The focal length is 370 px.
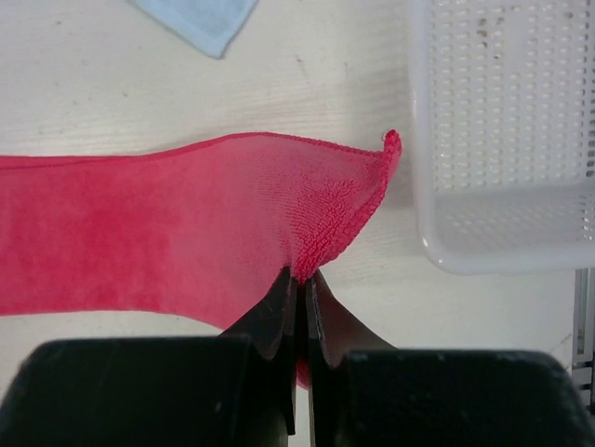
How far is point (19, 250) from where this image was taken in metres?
0.33

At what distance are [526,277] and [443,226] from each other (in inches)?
5.97

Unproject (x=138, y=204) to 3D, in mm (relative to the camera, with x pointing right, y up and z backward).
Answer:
(-150, 22, -328)

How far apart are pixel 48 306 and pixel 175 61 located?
0.816 feet

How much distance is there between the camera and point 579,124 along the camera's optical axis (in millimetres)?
346

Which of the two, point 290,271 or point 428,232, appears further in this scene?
point 428,232

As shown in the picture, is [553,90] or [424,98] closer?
[424,98]

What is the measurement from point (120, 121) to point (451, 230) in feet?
0.97

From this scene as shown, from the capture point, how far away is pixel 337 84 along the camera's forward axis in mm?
324

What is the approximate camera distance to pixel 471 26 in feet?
1.05

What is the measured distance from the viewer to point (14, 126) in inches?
12.26

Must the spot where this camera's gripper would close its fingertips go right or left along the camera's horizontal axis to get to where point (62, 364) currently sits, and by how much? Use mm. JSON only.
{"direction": "left", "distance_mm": 20}

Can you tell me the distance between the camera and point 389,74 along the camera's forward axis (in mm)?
325

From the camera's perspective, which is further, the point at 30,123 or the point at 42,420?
the point at 30,123

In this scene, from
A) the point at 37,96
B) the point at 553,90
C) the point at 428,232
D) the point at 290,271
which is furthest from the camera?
the point at 553,90

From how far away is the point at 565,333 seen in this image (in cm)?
39.5

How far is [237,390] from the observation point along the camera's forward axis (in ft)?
0.12

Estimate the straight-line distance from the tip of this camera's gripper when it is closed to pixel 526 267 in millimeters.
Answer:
195

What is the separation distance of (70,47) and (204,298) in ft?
0.80

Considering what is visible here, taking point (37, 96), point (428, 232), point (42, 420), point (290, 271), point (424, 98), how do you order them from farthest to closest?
point (37, 96) > point (428, 232) > point (424, 98) > point (290, 271) > point (42, 420)

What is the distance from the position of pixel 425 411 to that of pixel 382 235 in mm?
332

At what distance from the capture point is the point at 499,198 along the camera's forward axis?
35.2cm

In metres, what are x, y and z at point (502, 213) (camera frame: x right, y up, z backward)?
(0.177, 0.014, -0.325)

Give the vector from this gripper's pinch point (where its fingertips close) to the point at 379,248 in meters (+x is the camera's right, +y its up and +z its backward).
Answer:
(0.075, 0.000, -0.209)

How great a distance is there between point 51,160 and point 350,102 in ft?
0.88

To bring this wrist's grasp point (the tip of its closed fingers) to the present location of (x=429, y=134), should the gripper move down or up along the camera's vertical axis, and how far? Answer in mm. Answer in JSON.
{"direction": "up", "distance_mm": 80}

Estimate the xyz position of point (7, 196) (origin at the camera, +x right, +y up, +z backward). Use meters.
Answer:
(-0.262, 0.029, -0.318)
